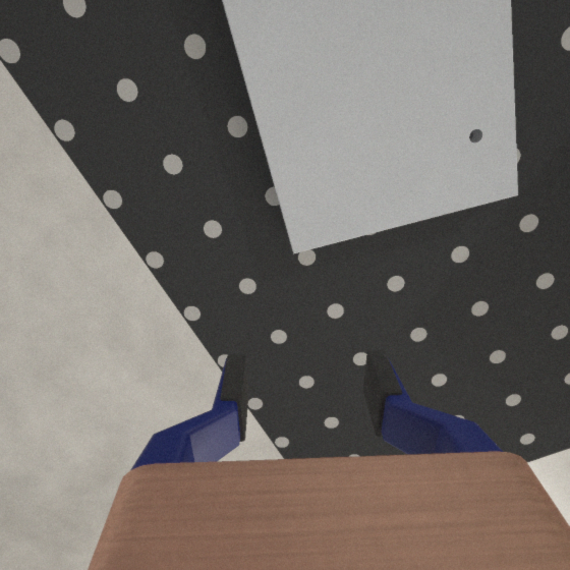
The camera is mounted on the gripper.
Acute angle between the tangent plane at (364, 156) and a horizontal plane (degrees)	0 degrees
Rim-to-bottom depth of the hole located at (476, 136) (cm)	1.0 centimeters
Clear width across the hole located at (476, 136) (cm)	0.7 centimeters
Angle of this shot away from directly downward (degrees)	23 degrees
